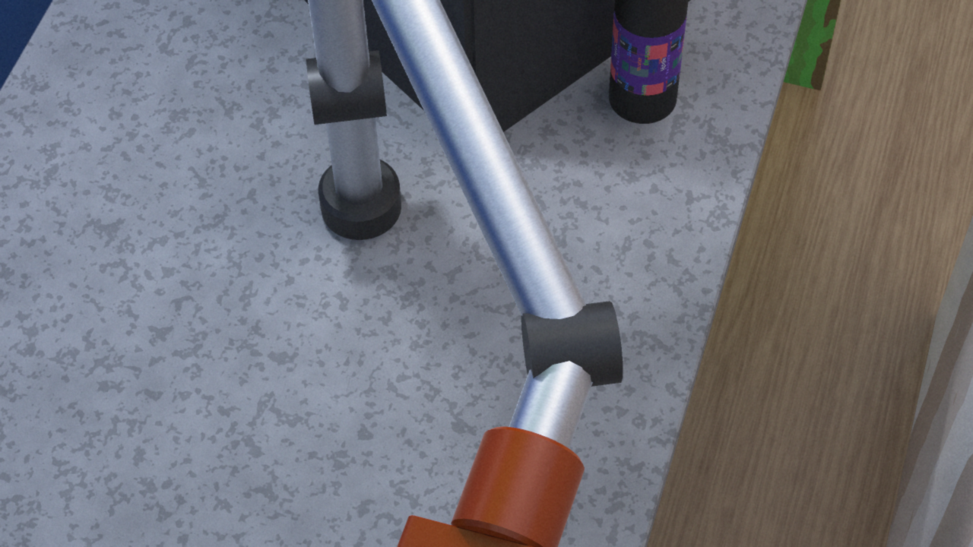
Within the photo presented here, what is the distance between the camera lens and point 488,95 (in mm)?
1535

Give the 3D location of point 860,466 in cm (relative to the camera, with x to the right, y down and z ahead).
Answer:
(45.3, 23.4, 222.5)

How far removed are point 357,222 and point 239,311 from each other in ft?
0.396

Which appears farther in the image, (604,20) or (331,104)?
(604,20)

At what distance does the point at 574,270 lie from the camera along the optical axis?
1517 mm

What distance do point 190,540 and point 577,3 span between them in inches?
21.36

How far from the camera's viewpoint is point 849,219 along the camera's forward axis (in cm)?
242.2

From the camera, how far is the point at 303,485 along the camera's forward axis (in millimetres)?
1413

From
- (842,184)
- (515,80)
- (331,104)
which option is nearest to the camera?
(331,104)

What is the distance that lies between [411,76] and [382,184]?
36.3 cm

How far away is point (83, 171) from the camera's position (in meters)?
1.579

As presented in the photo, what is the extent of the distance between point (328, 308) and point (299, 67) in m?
0.256

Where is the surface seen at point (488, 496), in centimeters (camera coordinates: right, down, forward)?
(0.1, 13.2, 108.4)

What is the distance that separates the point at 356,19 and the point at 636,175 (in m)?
0.336

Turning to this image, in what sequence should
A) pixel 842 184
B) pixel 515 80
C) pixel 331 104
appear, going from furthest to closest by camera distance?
pixel 842 184, pixel 515 80, pixel 331 104

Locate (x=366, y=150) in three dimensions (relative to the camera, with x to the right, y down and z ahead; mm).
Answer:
(-95, -98, 1457)

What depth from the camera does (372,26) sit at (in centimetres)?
158.9

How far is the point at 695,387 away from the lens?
7.505 feet

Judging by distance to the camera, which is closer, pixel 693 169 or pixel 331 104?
pixel 331 104

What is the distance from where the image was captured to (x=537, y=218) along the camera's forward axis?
1.149m

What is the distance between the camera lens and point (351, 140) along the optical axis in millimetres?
1439

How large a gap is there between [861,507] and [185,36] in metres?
1.024
